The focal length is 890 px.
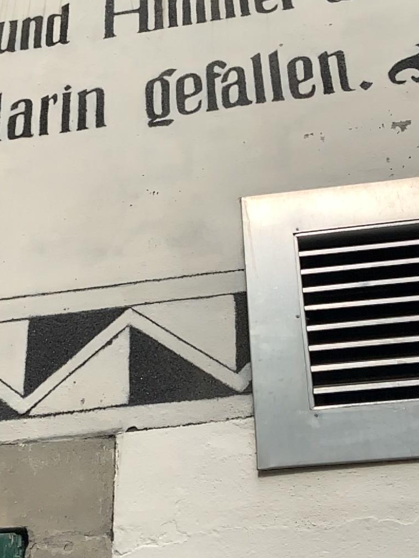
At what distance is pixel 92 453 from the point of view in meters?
1.59

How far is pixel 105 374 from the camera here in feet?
5.45

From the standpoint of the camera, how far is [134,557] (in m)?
1.49

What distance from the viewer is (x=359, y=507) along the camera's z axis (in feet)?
4.75

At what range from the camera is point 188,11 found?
2.07 m

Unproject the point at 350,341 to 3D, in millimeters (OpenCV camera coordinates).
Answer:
(257, 112, 1621)

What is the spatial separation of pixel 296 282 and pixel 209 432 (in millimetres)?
334

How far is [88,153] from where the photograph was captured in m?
1.91

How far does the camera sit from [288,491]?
148cm

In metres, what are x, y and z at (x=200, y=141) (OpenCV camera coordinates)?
(-0.02, -0.29, 1.87)

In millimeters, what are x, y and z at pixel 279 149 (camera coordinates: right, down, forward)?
(146, -268, 1830)

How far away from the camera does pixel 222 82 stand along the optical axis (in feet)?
6.36

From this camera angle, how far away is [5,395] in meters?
1.68
